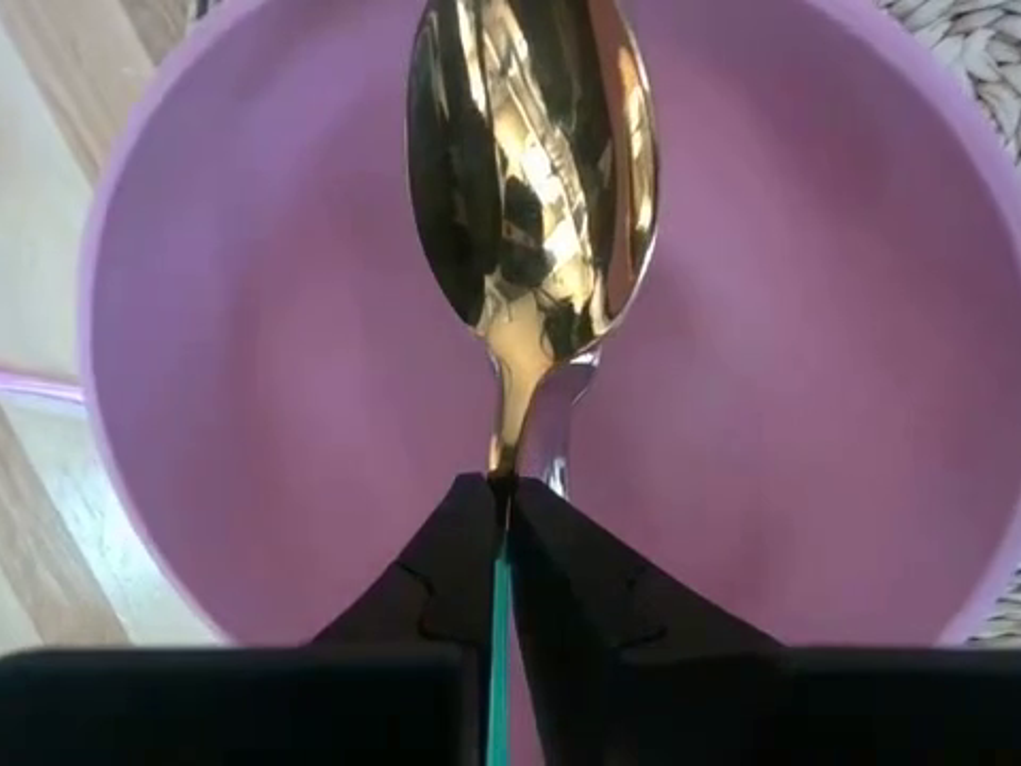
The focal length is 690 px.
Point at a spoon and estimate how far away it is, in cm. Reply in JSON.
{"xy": [530, 130], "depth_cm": 9.3}
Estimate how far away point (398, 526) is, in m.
0.181
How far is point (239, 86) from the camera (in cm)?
12.6
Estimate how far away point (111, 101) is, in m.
0.217
